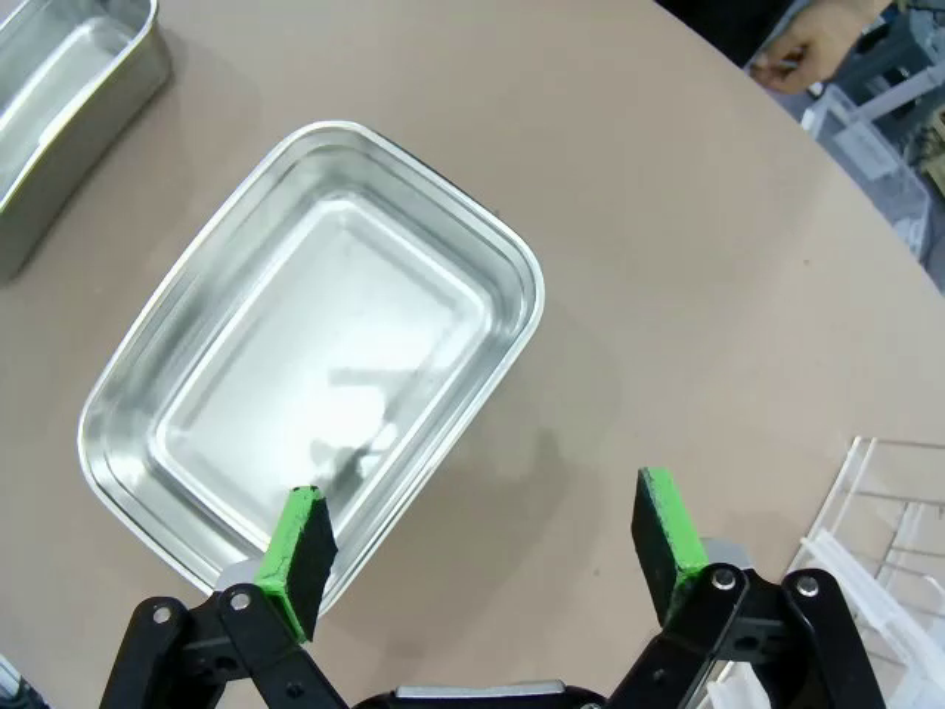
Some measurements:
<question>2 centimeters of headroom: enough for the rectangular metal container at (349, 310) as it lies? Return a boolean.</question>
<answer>False</answer>
